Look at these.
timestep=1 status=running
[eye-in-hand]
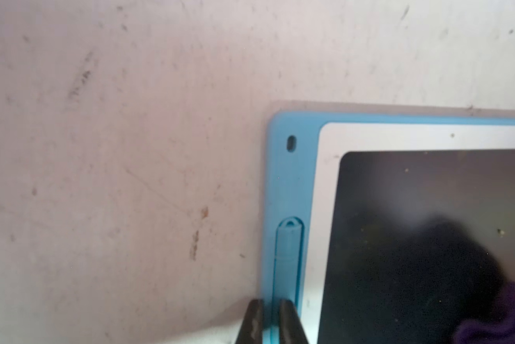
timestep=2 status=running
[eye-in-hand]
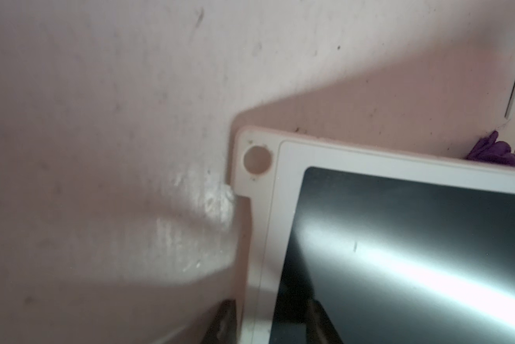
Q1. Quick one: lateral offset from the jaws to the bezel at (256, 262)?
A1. left by 3mm

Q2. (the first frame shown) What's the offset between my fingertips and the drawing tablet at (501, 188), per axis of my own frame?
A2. right by 94mm; up by 34mm; forward by 28mm

